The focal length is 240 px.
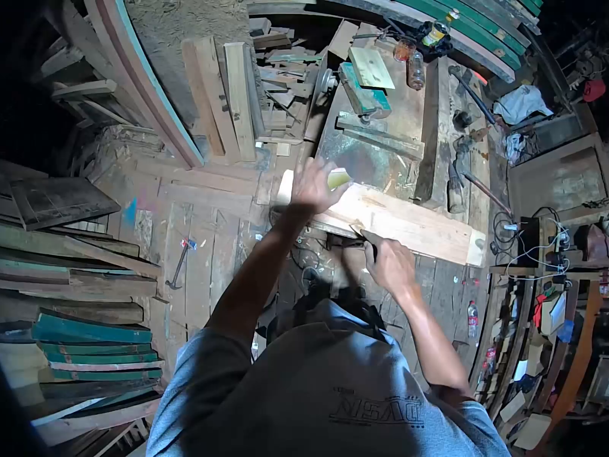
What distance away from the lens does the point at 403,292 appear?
382 mm

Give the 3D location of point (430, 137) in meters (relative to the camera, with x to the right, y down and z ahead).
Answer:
(0.362, -0.271, 0.577)

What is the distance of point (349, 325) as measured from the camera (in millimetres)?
497

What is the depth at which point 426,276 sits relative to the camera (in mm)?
1382

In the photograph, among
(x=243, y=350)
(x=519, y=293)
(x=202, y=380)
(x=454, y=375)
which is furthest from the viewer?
(x=519, y=293)

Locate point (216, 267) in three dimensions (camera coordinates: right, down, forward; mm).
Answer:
(-548, 235, 1369)

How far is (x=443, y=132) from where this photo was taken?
527 millimetres

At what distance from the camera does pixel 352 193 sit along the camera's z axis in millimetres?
556

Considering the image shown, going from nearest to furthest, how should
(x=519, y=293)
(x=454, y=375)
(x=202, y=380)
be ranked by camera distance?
(x=202, y=380) < (x=454, y=375) < (x=519, y=293)

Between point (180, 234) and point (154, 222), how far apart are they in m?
0.231

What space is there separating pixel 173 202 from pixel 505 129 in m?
2.882

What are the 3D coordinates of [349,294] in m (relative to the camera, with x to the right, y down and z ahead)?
(0.263, 0.391, 1.331)

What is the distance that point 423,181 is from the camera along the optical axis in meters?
0.561

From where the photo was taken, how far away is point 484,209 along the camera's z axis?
613 mm

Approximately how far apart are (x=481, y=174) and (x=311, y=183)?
0.624 m

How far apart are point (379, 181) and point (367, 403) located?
53.5 cm

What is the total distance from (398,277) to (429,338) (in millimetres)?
130

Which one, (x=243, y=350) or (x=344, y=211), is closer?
(x=243, y=350)

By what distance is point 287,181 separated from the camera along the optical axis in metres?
0.568

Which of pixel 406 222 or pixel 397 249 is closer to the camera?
pixel 397 249

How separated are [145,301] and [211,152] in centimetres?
107.7

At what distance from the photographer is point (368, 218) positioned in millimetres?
549

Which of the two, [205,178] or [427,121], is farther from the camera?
[205,178]
